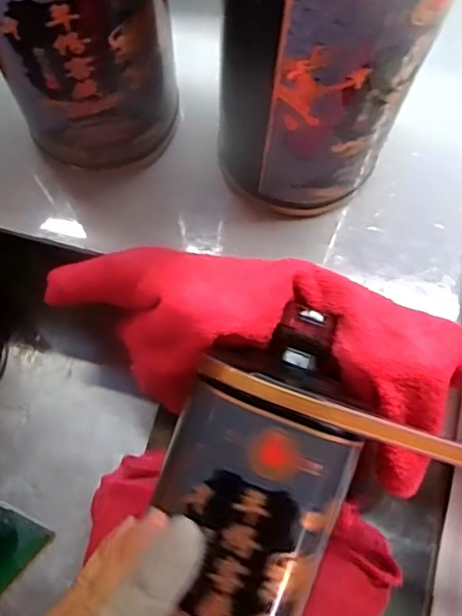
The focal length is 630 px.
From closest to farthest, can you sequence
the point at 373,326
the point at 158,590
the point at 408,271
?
1. the point at 158,590
2. the point at 373,326
3. the point at 408,271

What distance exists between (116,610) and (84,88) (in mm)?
205

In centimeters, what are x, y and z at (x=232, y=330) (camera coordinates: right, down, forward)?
(0.0, 0.9, 27.6)

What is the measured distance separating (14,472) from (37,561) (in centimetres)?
5.5

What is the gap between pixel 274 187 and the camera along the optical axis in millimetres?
288

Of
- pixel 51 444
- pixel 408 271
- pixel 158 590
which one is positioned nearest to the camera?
pixel 158 590

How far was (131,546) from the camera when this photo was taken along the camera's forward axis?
25.2 cm

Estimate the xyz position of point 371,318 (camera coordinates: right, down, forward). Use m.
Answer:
(0.060, 0.004, 0.278)

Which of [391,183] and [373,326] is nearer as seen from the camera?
[373,326]

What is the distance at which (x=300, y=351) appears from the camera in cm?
28.2

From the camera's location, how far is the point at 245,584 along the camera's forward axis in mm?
247

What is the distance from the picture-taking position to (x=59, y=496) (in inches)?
15.14

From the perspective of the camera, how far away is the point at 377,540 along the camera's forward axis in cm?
36.1

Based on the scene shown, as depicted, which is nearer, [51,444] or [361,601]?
[361,601]

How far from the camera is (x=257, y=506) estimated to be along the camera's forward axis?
246mm

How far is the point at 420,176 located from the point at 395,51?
0.433 feet

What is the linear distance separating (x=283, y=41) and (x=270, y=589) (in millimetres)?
201

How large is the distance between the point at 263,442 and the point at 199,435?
0.110 feet

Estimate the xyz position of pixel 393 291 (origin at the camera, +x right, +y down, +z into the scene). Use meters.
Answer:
(0.078, -0.009, 0.313)

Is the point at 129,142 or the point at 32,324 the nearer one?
the point at 129,142

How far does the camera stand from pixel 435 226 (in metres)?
0.32

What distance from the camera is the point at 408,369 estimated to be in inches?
10.81

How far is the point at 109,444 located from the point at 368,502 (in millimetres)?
166
